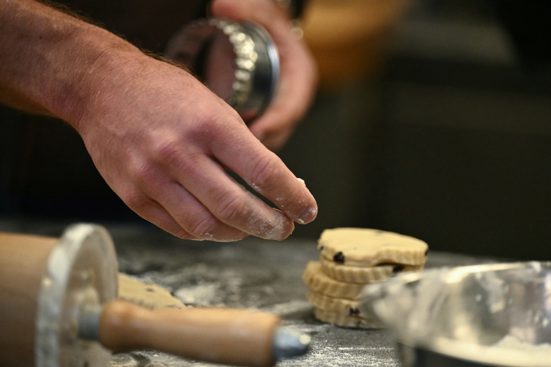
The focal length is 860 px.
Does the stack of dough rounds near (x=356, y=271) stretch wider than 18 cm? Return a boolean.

False

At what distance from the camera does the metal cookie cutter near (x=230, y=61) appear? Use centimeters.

64.1

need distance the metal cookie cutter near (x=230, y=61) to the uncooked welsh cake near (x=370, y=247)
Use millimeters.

190

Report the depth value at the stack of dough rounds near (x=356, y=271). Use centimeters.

53.0

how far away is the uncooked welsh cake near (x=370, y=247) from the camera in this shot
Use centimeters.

54.2

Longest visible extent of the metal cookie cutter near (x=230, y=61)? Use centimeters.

8.2

